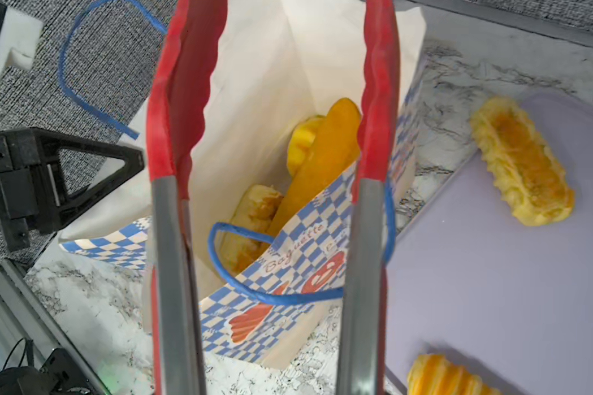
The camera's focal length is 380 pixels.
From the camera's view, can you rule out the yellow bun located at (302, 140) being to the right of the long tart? yes
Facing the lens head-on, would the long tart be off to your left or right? left
